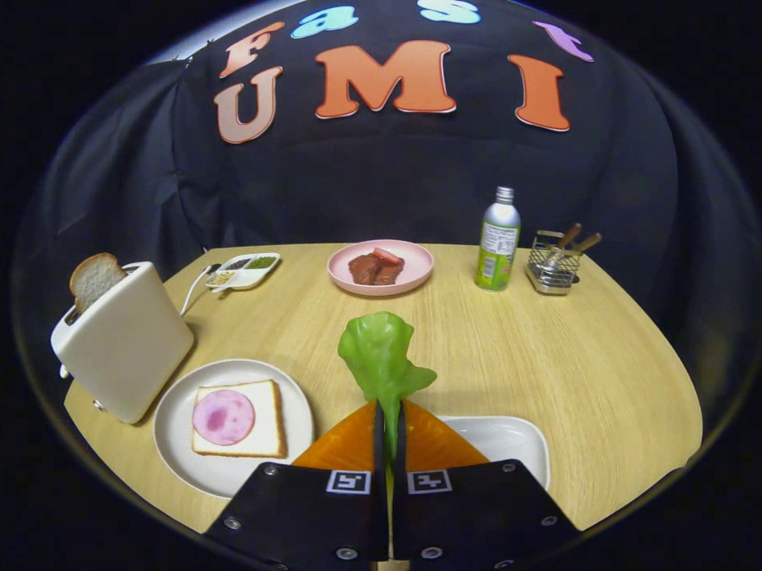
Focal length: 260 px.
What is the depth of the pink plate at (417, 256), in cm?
51.8
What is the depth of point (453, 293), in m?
0.453
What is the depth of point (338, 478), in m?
0.062
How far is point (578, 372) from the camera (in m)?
0.261
